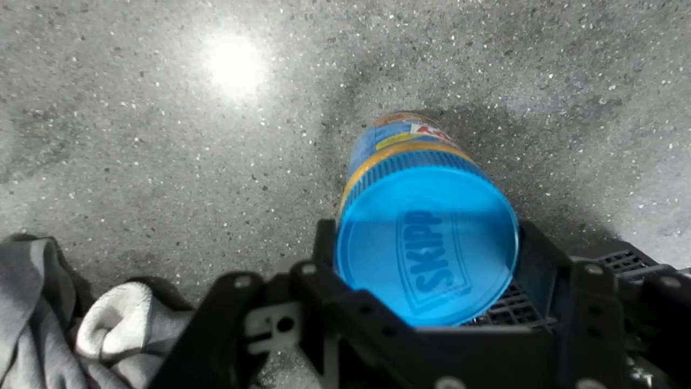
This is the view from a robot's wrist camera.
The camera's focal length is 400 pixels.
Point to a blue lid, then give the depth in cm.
(428, 260), 15.9 cm
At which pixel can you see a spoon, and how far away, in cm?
spoon not visible
